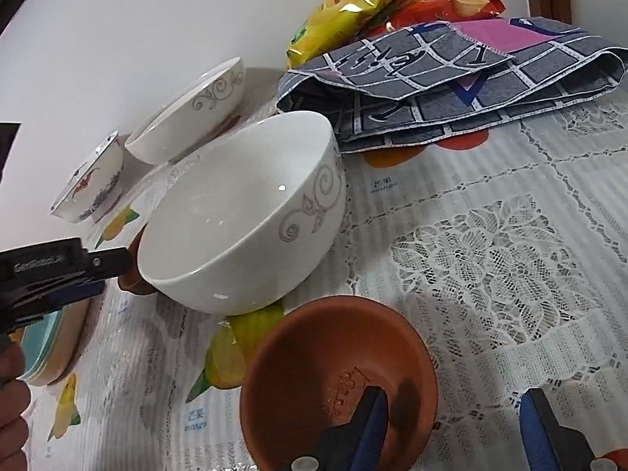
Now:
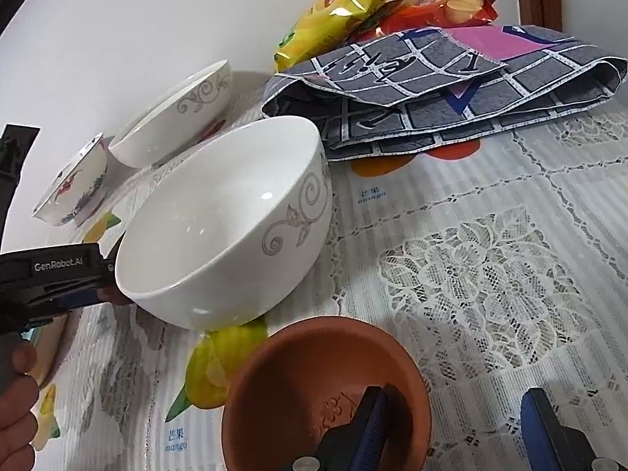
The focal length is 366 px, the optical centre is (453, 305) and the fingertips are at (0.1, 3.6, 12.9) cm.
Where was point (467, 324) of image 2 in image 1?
[473, 304]
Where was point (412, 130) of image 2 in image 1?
[422, 122]
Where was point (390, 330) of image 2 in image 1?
[400, 310]
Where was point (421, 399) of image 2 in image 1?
[428, 375]
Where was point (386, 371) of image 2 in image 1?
[396, 349]
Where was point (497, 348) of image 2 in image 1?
[502, 326]
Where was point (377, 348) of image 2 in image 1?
[388, 326]
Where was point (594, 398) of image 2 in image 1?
[596, 374]
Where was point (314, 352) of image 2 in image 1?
[328, 330]
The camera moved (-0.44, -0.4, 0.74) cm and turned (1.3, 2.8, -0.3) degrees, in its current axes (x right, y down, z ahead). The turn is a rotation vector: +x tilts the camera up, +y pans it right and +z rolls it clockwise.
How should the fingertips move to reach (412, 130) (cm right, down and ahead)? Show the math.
Match in image 1: (422, 122)
Lens distortion: too large to triangulate
Depth ≈ 20.4 cm
Right of the camera ≈ -2.5 cm
Down from the camera ≈ -10.6 cm
Offset = (right, down, depth) − fingertips = (-2.5, -10.6, 20.4) − (0.1, 3.6, 12.9) = (-2.6, -14.2, 7.5) cm
If I closed now, would that point be between the fingertips? no
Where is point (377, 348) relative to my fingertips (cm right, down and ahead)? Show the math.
Match in image 1: (388, 326)
Lens distortion: small
Corrected for the turn = (388, 326) rotated by (-1.3, -2.8, 0.3) degrees = (369, 334)
Parallax in y = 334 − 348 = -14 px
Pixels from centre = 334 − 305 = 29 px
Depth = (focal length × move down − pixels from centre × move ahead) ÷ parallax = (366 × (-0.4) − 29 × 0.74) ÷ (-14) = (-146.4 − 21.46) ÷ (-14) = -167.86 ÷ (-14) = 12.0 cm
Right of the camera = (x − centre x) × depth ÷ focal length = (377 − 453) × 12.0 ÷ 366 = -2.5 cm
Down from the camera = (y − centre y) × depth ÷ focal length = (348 − 305) × 12.0 ÷ 366 = 1.4 cm
Offset = (right, down, depth) − fingertips = (-2.5, 1.4, 12.0) − (0.1, 3.6, 12.9) = (-2.6, -2.2, -0.9) cm
If I closed now, would that point be between the fingertips? no
